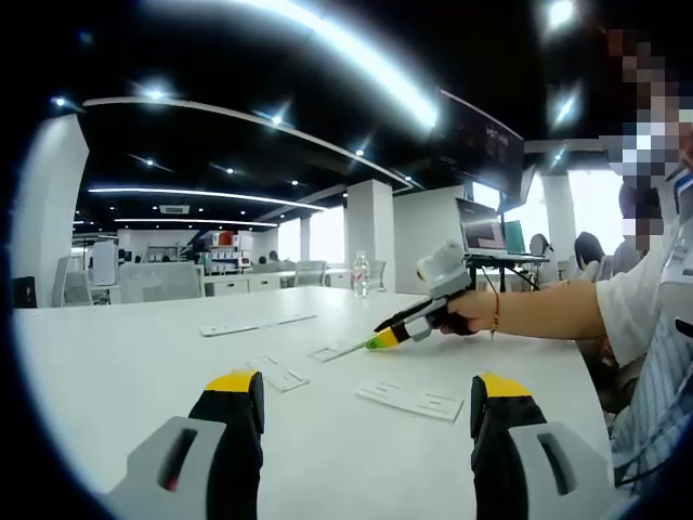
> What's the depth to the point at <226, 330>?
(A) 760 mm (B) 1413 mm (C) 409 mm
(C) 409 mm
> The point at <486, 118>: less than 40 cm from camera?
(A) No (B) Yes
(A) No
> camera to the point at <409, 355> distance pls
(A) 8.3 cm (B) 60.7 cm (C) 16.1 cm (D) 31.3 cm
(D) 31.3 cm
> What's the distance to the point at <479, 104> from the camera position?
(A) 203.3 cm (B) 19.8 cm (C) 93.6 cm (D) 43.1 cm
(A) 203.3 cm
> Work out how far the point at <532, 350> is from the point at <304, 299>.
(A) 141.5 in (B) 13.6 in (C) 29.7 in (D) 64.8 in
(C) 29.7 in
